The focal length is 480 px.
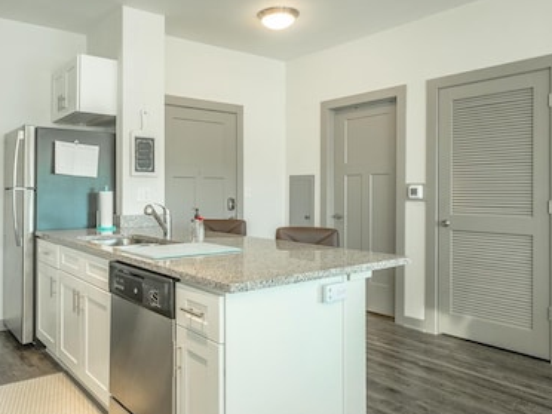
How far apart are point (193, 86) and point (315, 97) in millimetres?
1283

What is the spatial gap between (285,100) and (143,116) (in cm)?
207

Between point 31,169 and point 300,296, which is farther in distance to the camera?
point 31,169

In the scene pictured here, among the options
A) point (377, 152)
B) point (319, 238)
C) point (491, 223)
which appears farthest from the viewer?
point (377, 152)

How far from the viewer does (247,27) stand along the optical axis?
4221 mm

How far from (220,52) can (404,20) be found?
5.75 feet

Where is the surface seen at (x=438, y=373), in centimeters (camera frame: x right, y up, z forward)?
(104, -107, 320)

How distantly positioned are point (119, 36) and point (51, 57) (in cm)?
85

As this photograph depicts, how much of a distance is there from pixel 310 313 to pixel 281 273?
0.23 metres

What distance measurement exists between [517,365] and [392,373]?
35.5 inches

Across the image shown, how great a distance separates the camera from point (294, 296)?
178cm

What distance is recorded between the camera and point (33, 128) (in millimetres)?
3260

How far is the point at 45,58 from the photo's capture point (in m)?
3.99

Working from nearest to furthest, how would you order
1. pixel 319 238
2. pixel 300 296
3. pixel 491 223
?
pixel 300 296
pixel 319 238
pixel 491 223

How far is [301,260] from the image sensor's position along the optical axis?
209cm

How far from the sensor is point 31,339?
11.1ft

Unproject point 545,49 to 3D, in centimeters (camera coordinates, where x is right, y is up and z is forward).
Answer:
(183, 108, 348)

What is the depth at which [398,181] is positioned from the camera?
4326 mm

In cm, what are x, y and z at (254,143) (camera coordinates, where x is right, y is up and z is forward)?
(-24, 69, 512)

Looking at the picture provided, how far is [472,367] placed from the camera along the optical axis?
11.0 ft

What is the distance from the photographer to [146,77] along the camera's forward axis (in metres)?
3.73

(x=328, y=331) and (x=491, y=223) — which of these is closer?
(x=328, y=331)
